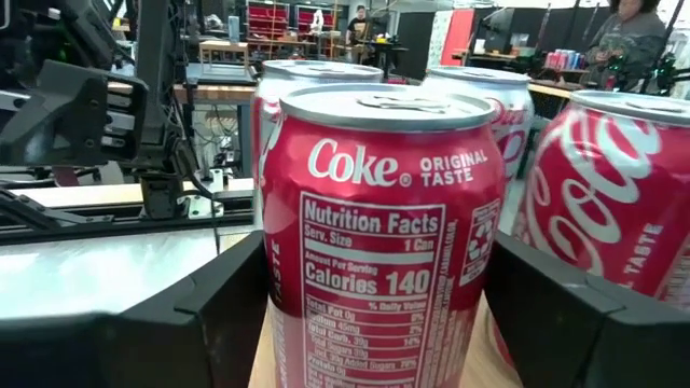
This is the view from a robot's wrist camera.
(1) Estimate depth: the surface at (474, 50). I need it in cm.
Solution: Depth: 408.7 cm.
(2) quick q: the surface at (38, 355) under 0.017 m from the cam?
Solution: Nope
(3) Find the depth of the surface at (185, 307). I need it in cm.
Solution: Maybe 6.1 cm.
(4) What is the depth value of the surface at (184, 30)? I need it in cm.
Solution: Looks like 48.1 cm.
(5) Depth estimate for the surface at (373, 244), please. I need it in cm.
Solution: Roughly 7.2 cm.
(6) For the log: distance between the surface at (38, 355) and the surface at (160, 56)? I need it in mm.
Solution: I get 486 mm.
